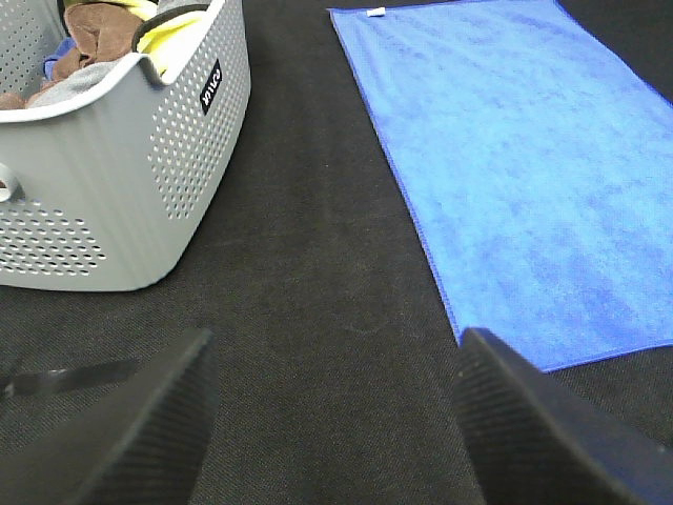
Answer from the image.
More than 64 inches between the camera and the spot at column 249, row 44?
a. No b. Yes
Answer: a. No
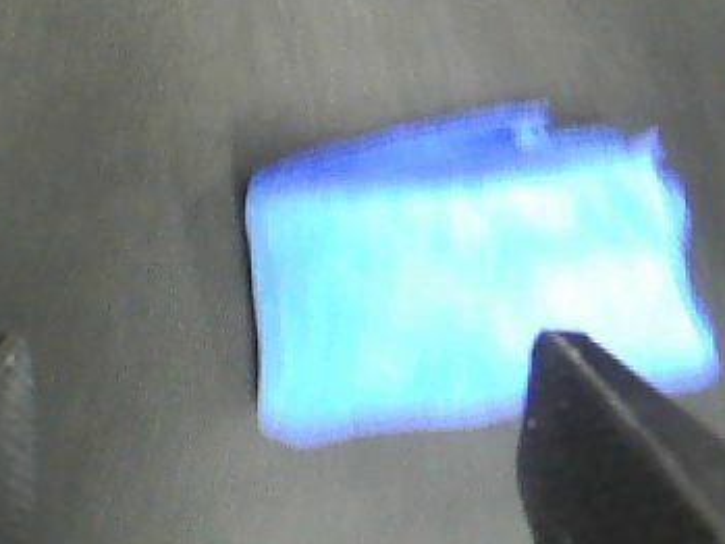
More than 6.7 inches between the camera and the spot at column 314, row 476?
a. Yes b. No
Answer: a. Yes
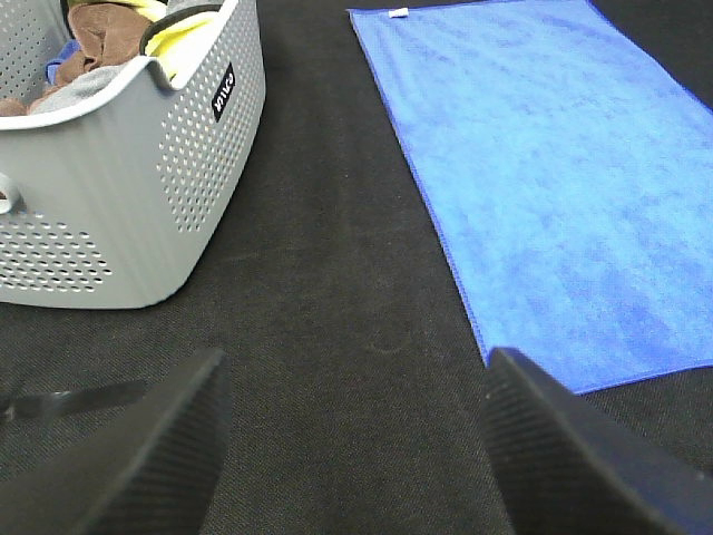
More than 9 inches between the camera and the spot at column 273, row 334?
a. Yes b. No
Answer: a. Yes
